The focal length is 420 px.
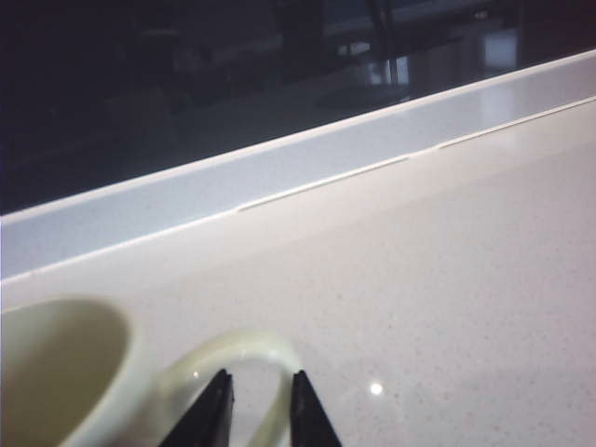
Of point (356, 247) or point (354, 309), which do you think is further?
point (356, 247)

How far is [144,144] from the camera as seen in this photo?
1.340 ft

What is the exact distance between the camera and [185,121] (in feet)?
1.352

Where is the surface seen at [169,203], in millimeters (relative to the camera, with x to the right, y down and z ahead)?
(-129, -18, 409)

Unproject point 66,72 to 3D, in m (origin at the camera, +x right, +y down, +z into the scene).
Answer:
(-0.205, -0.130, 0.369)

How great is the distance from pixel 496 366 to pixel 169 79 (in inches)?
13.95

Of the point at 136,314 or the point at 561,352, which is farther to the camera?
the point at 136,314

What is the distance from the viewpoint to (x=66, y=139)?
387mm

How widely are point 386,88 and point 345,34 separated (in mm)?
73

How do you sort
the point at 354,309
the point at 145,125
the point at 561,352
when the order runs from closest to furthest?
the point at 561,352 < the point at 354,309 < the point at 145,125

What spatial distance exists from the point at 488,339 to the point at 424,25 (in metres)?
0.362

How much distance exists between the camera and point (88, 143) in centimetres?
39.3

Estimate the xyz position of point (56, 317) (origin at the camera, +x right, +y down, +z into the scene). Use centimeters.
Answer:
(-7.6, 2.9, 13.1)

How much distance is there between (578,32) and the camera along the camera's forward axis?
19.87 inches

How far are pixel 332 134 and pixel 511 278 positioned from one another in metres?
0.242

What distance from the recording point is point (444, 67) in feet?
1.550

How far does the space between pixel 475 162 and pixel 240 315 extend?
0.929ft

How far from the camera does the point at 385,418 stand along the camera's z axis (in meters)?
0.178

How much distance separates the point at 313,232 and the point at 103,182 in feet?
0.701

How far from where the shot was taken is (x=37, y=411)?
0.440ft

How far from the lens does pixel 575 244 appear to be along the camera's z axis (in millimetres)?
261

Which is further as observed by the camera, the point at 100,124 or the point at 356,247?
the point at 100,124

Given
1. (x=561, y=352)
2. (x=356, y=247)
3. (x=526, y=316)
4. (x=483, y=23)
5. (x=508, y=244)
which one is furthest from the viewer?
(x=483, y=23)
